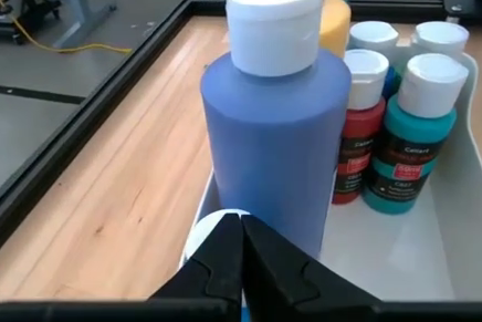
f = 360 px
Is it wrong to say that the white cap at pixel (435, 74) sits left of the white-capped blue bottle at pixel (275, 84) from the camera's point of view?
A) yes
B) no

A) yes

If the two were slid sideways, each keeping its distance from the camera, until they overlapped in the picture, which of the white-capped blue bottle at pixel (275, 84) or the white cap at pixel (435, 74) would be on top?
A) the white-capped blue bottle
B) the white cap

A) the white-capped blue bottle

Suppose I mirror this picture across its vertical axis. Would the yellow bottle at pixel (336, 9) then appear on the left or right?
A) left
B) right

A) left

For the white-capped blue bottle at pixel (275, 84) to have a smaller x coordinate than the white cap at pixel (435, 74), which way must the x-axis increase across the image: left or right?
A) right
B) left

A) right

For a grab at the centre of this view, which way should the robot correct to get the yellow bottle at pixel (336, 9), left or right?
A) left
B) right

B) right

